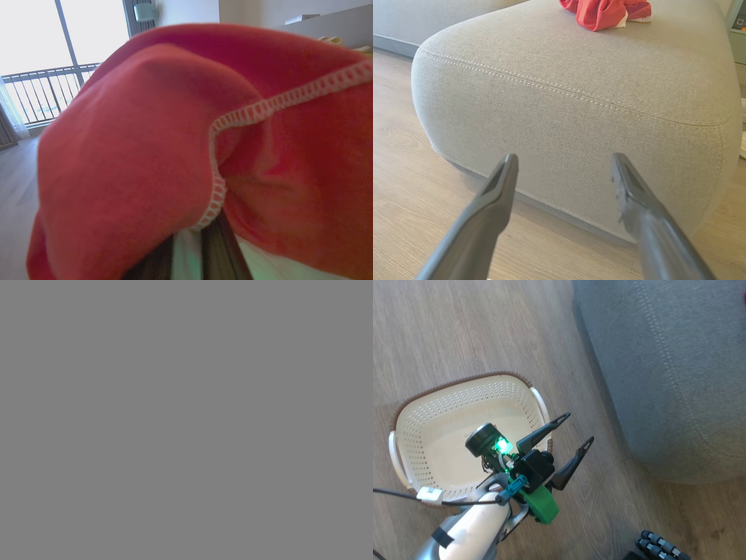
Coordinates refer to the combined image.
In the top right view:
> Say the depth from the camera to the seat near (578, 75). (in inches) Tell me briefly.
About 12.3 inches from the camera.
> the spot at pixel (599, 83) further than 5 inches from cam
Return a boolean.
true
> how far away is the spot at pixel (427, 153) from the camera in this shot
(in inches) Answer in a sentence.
The spot at pixel (427, 153) sits about 27.1 inches away.
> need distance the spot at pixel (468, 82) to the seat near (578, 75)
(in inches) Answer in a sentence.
I get 6.8 inches.
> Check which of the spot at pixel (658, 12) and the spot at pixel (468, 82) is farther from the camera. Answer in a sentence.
That's the spot at pixel (658, 12).
